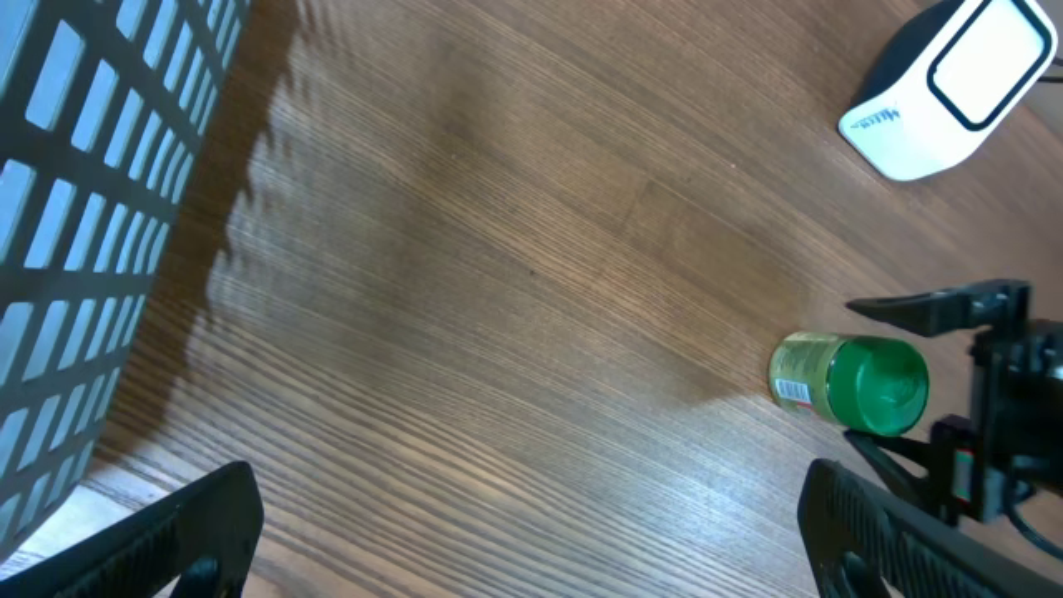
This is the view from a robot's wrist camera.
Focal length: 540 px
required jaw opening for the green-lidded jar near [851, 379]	5.9 centimeters
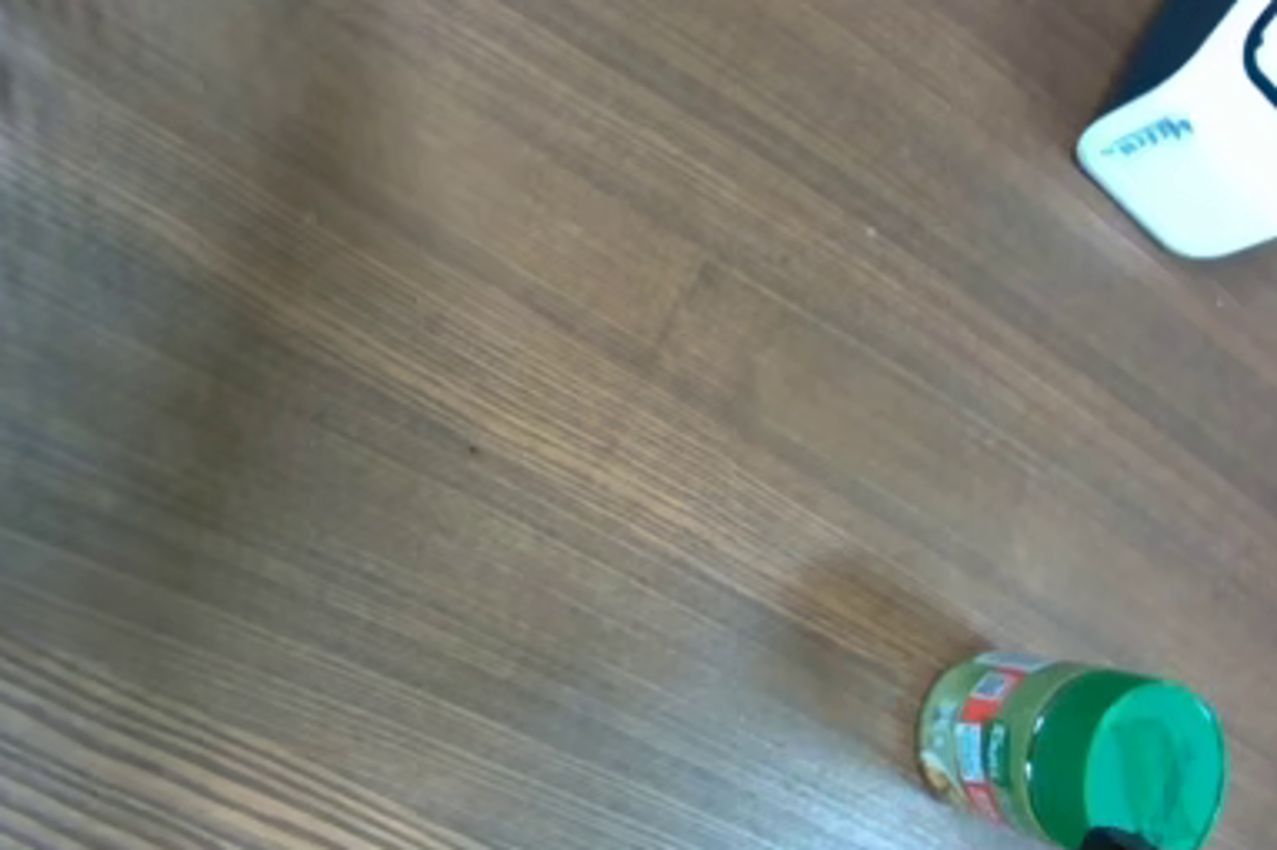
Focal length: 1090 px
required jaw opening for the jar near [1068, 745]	6.0 centimeters
